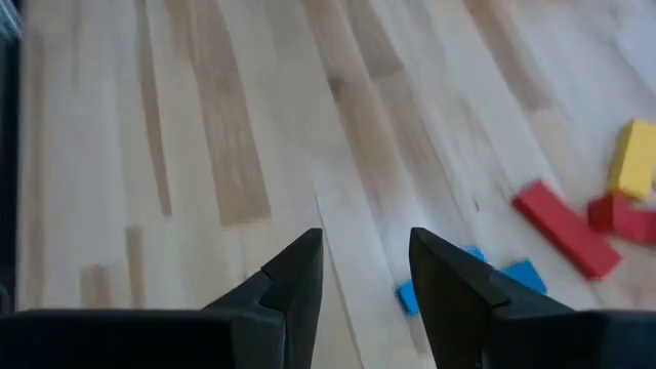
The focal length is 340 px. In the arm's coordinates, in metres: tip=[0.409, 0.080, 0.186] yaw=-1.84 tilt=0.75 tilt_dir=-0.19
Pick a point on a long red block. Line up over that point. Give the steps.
Long red block: at (584, 246)
Spot straight below the gripper: (363, 292)
Error right in the picture ≈ 0.183 m
Error up in the picture ≈ 0.034 m
Picture right, in the arm's axes = (cos(yaw), sin(yaw)) = (cos(-1.84), sin(-1.84)) = (-0.266, -0.964)
Picture up, in the arm's axes = (-sin(yaw), cos(yaw)) = (0.964, -0.266)
Move = error right × picture right + error up × picture up = 0.183 × (-0.266, -0.964) + 0.034 × (0.964, -0.266) = (-0.016, -0.185) m
Goal = tip + move = (0.409, 0.080) + (-0.016, -0.185) = (0.393, -0.105) m
Length of the move = √((-0.016)² + (-0.185)²) = 0.186 m
Lined up already (within 0.02 m)? 0.186 ≥ 0.02, so no
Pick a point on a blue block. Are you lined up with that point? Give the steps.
Blue block: at (520, 271)
Spot straight below the gripper: (363, 292)
Error right in the picture ≈ 0.126 m
Error up in the picture ≈ 0.014 m
Picture right, in the arm's axes = (cos(yaw), sin(yaw)) = (cos(-1.84), sin(-1.84)) = (-0.266, -0.964)
Picture up, in the arm's axes = (-sin(yaw), cos(yaw)) = (0.964, -0.266)
Move = error right × picture right + error up × picture up = 0.126 × (-0.266, -0.964) + 0.014 × (0.964, -0.266) = (-0.020, -0.125) m
Goal = tip + move = (0.409, 0.080) + (-0.020, -0.125) = (0.389, -0.045) m
Length of the move = √((-0.020)² + (-0.125)²) = 0.127 m
Lined up (within 0.02 m)? 0.127 ≥ 0.02, so no
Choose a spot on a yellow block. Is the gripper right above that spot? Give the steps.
Yellow block: at (633, 163)
Spot straight below the gripper: (363, 292)
Error right in the picture ≈ 0.242 m
Error up in the picture ≈ 0.105 m
Picture right, in the arm's axes = (cos(yaw), sin(yaw)) = (cos(-1.84), sin(-1.84)) = (-0.266, -0.964)
Picture up, in the arm's axes = (-sin(yaw), cos(yaw)) = (0.964, -0.266)
Move = error right × picture right + error up × picture up = 0.242 × (-0.266, -0.964) + 0.105 × (0.964, -0.266) = (0.037, -0.261) m
Goal = tip + move = (0.409, 0.080) + (0.037, -0.261) = (0.446, -0.181) m
Length of the move = √(0.037² + (-0.261)²) = 0.264 m
Lined up (within 0.02 m)? 0.264 ≥ 0.02, so no
